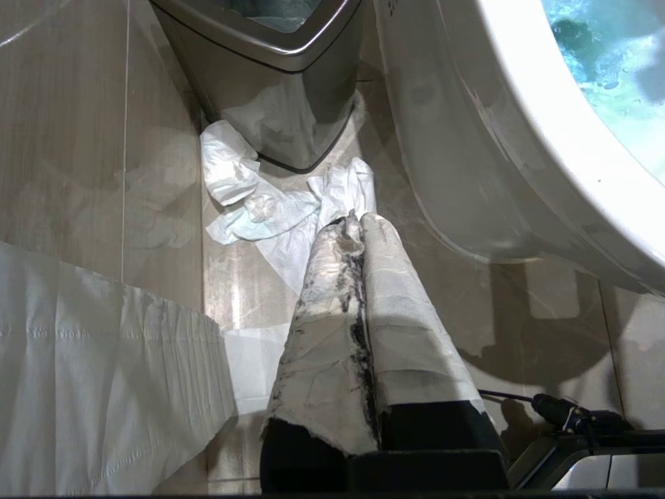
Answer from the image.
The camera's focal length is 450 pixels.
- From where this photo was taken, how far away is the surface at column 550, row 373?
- 66.5 centimetres.
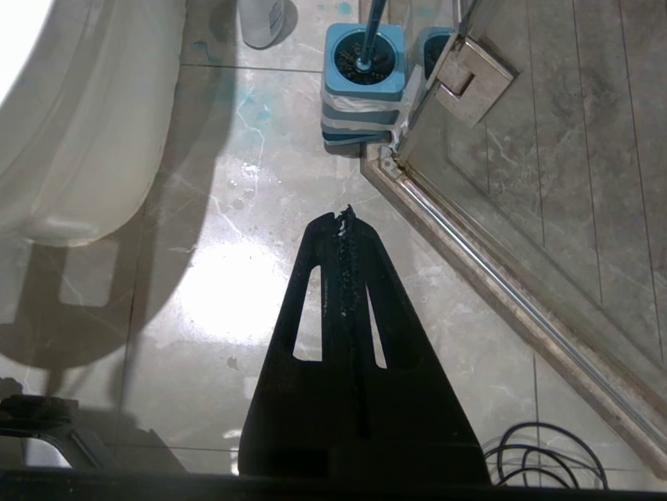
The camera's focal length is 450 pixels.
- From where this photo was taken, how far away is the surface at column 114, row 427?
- 60.5 centimetres.
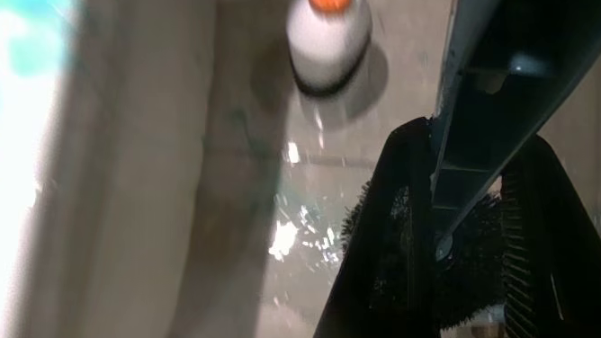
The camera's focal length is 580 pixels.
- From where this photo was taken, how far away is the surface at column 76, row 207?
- 28.3 centimetres.
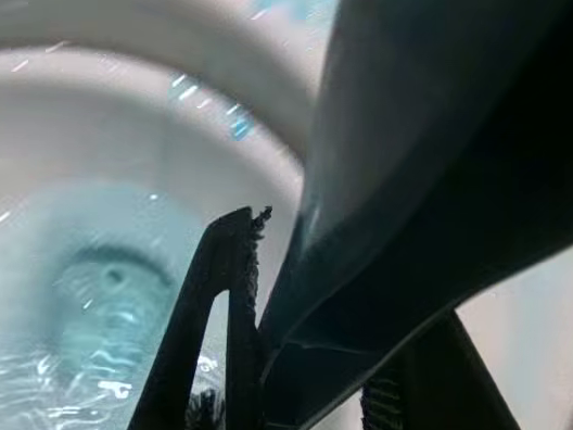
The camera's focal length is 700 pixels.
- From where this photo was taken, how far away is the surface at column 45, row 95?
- 34.0 centimetres.
